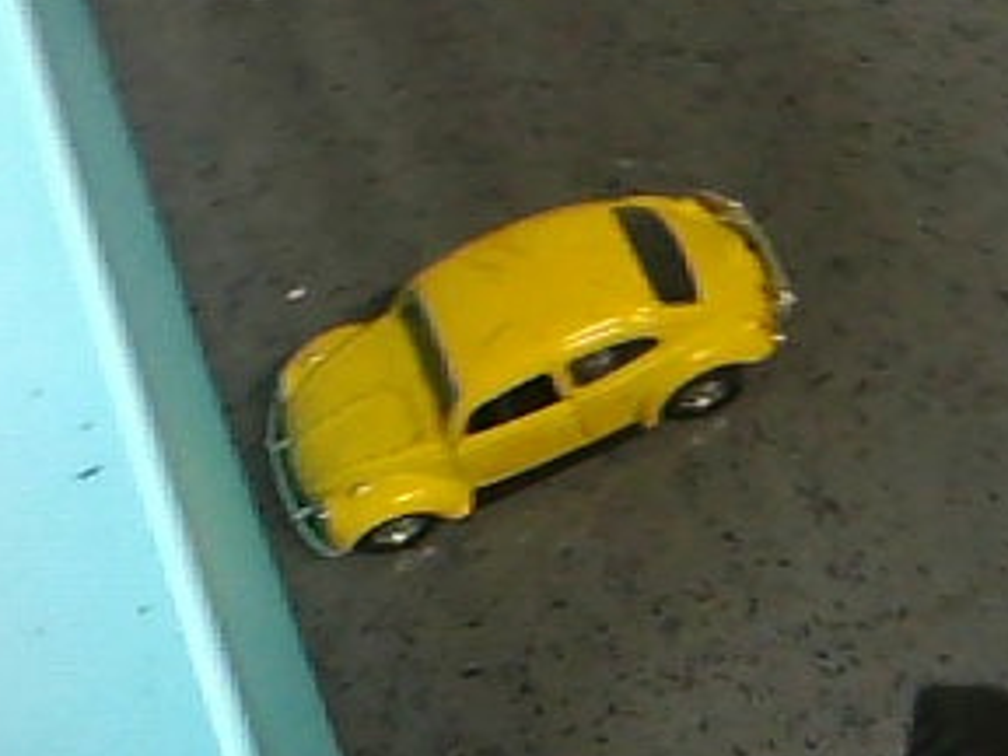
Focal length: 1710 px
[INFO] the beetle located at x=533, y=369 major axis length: 11.5 centimeters
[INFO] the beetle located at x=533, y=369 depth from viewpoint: 33.0 centimeters
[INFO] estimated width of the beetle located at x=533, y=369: 4.7 centimeters
